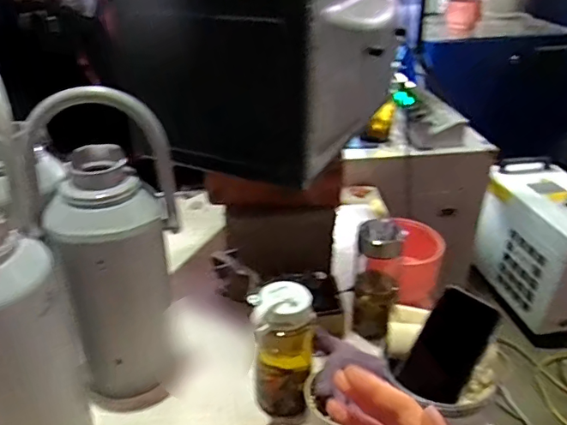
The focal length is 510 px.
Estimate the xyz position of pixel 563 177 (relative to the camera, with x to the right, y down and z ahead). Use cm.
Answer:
(97.4, -12.1, 184.1)

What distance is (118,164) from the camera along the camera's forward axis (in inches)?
25.95

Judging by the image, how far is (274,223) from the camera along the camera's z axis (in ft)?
2.769

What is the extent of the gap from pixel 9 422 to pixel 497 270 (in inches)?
69.81

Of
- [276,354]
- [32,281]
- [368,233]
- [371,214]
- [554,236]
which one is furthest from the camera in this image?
[554,236]

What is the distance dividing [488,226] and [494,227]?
29 millimetres

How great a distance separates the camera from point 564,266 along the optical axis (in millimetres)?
1708

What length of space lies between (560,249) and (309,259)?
45.46 inches

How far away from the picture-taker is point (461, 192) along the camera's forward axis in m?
1.528

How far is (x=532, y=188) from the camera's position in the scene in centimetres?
181.7

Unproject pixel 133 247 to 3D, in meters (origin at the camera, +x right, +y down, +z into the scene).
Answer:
(-0.208, 0.048, 0.690)

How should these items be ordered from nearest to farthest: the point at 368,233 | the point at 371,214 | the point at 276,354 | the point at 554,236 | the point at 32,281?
1. the point at 32,281
2. the point at 276,354
3. the point at 368,233
4. the point at 371,214
5. the point at 554,236

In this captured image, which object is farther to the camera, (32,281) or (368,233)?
(368,233)

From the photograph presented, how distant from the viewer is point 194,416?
735 mm

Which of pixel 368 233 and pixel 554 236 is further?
pixel 554 236

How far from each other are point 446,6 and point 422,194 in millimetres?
1565

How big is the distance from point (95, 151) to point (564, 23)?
2.214m

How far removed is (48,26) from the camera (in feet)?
4.762

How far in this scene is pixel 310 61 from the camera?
65.9 cm

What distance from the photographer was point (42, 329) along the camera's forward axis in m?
0.568

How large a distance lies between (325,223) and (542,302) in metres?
1.264

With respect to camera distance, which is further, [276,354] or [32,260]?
[276,354]

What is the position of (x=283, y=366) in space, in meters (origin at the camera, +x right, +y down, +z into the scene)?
(0.000, 0.213, 0.702)
